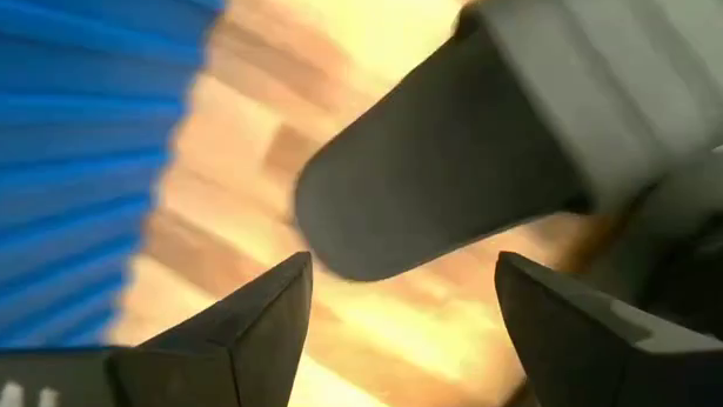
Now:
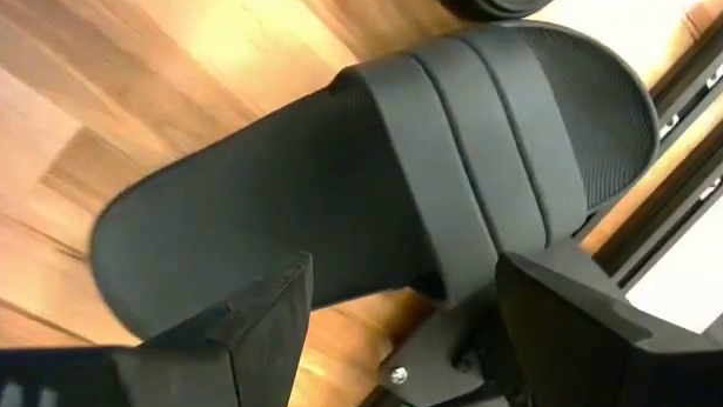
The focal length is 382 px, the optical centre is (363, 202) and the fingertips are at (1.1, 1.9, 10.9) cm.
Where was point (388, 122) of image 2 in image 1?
[510, 44]
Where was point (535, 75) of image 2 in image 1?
out of view
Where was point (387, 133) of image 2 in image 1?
[510, 57]
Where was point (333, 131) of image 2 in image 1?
[468, 79]
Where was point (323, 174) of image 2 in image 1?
[465, 121]
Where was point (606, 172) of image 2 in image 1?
out of view
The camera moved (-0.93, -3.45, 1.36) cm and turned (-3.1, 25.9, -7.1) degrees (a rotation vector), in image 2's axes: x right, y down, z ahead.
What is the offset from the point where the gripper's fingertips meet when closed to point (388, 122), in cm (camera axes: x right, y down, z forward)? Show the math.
Same point in image 1: (510, 44)
Lens distortion: small
Without the rotation = (510, 44) rotated by (3.1, -25.9, 7.1) degrees = (351, 40)
Shift in y = 40 − 122 = -82 px
Pixels from centre = 40 − 202 = -162 px
Depth = (focal length × move down − pixels from centre × move ahead) / shift = (382 × (-3.45) − (-162) × 1.36) / (-82) = (-1317.9 − (-220.32)) / (-82) = -1097.58 / (-82) = 13.4 cm
Right of the camera = (x − centre x) × depth / focal length = (388 − 363) × 13.4 / 382 = 0.9 cm
Down from the camera = (y − centre y) × depth / focal length = (122 − 202) × 13.4 / 382 = -2.8 cm
Offset = (right, down, depth) − fingertips = (0.9, -2.8, 13.4) − (1.1, 1.9, 10.9) = (-0.2, -4.7, 2.5) cm
Would closing now pinch that exact spot? no
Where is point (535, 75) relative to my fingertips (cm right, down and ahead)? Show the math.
Same point in image 1: out of view, so can't triangulate
Depth by eye ≈ 14.0 cm
Right of the camera = (x − centre x) × depth / focal length = (535 − 363) × 14.0 / 382 = 6.3 cm
Down from the camera = (y − centre y) × depth / focal length = (75 − 202) × 14.0 / 382 = -4.7 cm
Offset = (right, down, depth) − fingertips = (6.3, -4.7, 14.0) − (1.1, 1.9, 10.9) = (5.2, -6.6, 3.1) cm
Would closing now pinch that exact spot? no
